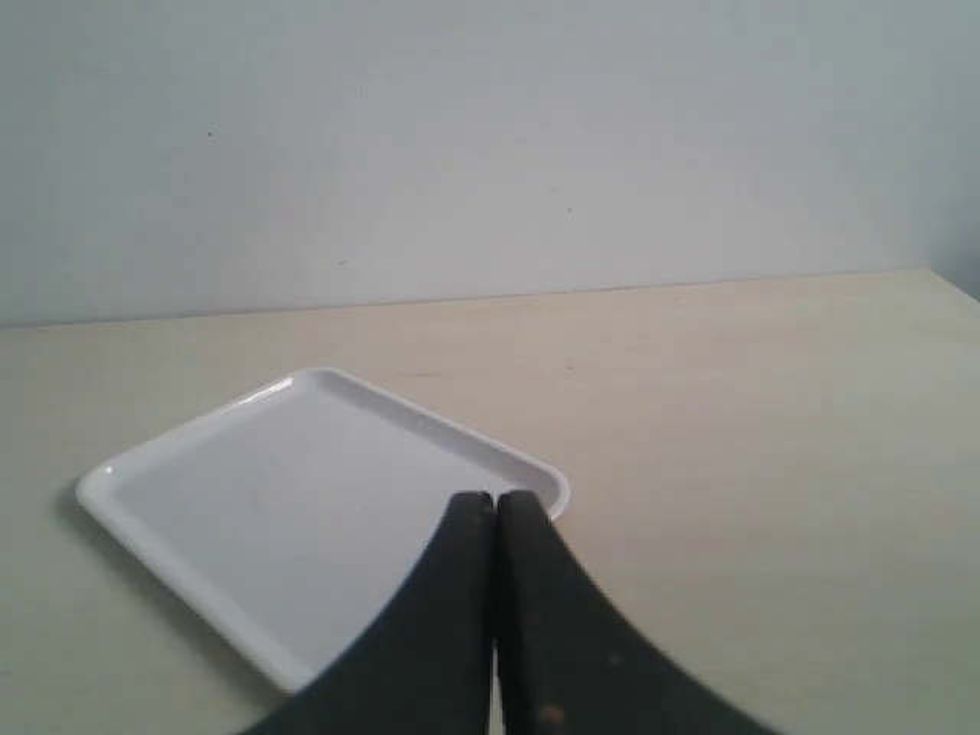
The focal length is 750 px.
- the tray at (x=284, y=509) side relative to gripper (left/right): Left.
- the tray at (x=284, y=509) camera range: 45.0 cm.
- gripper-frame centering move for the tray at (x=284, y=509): Left 12.0 cm, down 17.9 cm.
